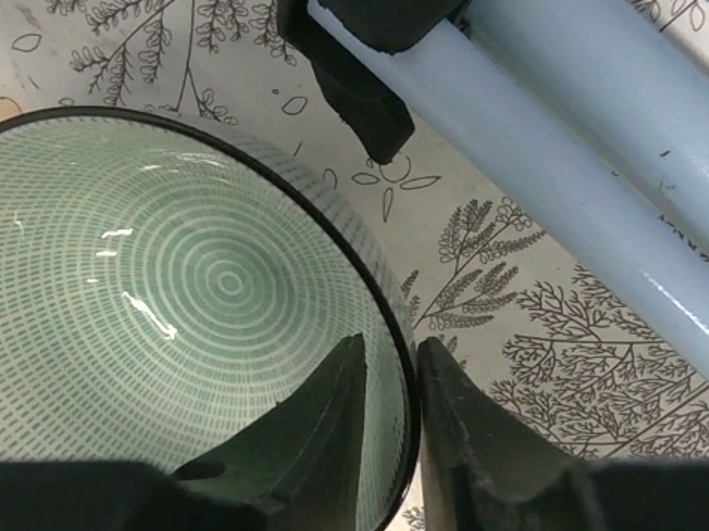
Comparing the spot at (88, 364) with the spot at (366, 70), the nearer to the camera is the spot at (366, 70).
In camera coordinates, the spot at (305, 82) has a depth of 160 millimetres.
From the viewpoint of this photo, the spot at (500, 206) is 158 millimetres away.
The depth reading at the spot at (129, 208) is 157 millimetres.
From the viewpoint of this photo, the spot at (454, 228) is 163 millimetres away.
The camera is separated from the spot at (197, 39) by 163 millimetres.
